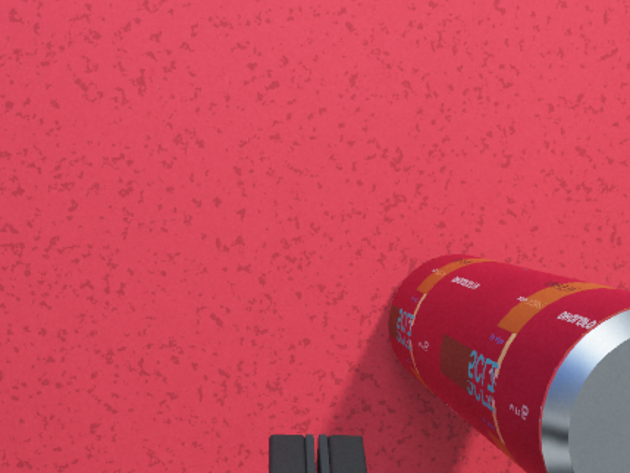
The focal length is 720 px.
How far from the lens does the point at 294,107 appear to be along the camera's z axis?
0.891 ft

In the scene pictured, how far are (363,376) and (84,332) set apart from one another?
10.9 cm

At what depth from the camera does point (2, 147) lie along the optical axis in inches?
10.06

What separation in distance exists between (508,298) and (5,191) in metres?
0.179

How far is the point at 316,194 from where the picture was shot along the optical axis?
0.902 ft

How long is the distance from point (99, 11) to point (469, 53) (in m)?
0.138

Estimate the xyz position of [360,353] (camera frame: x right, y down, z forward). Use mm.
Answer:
(18, 46, 281)

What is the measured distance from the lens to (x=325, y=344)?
0.279 m

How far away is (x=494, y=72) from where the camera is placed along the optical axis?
28.3 cm

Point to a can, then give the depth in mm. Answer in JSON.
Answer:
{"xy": [582, 388], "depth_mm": 150}

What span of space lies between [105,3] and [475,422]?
0.190 meters

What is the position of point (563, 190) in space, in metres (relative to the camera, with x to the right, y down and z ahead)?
(0.097, -0.018, 0.290)

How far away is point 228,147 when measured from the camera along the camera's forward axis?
0.881 ft

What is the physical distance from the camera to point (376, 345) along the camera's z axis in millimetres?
282

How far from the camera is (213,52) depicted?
0.872 ft
